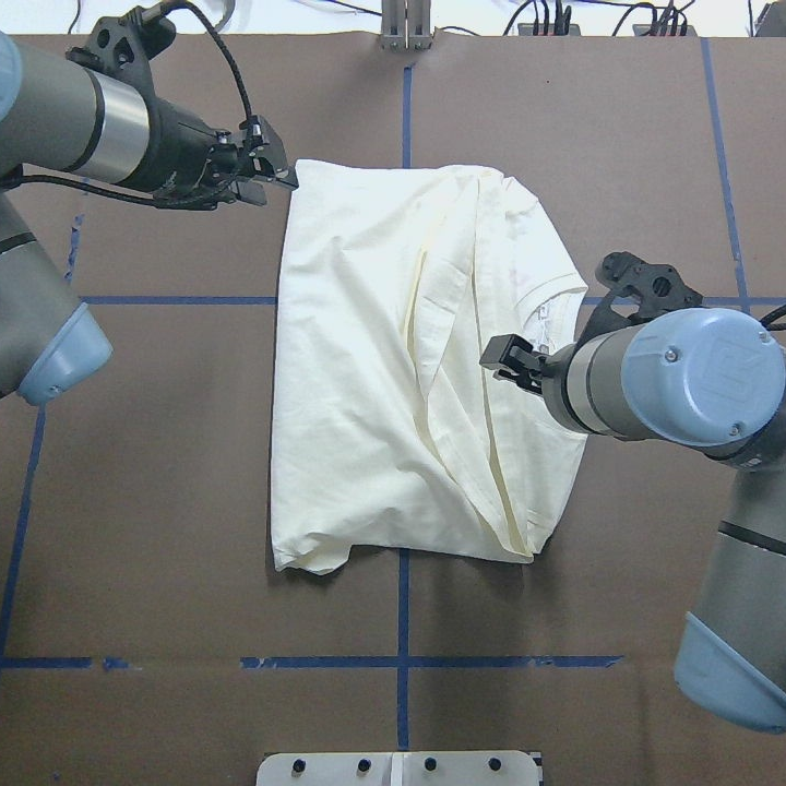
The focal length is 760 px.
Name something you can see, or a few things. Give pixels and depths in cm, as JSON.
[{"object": "aluminium frame post", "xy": [405, 24], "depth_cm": 99.1}]
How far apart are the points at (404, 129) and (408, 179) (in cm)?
10.1
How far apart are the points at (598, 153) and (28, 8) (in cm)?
92.2
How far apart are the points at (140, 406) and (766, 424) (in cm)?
66.6
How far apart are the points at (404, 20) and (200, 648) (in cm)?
79.6
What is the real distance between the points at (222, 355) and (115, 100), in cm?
37.2
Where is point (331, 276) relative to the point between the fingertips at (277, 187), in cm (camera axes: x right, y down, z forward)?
3.4, 6.5, 15.0
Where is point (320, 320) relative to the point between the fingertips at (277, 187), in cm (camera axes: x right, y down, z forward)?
2.5, 11.9, 12.1
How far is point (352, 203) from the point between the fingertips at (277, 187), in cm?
18.6
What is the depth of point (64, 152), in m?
0.522
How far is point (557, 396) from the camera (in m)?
0.577
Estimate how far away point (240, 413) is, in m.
0.849
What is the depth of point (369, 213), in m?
0.909
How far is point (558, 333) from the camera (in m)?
0.877
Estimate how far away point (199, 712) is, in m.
0.738
